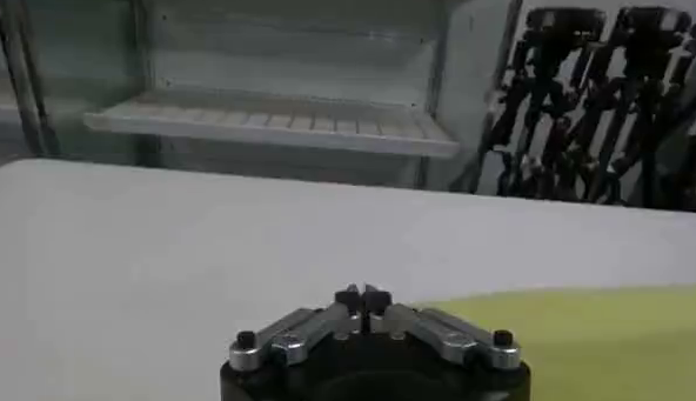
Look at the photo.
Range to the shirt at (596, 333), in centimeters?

About 28.9 centimeters

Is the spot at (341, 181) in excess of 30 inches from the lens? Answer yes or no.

Yes

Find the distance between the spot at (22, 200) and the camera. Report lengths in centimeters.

About 38.0 centimeters

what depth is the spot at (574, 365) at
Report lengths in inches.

About 10.1 inches

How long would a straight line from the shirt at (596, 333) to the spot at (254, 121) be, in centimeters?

About 84.7 centimeters

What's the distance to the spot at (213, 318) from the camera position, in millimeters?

About 265 millimeters

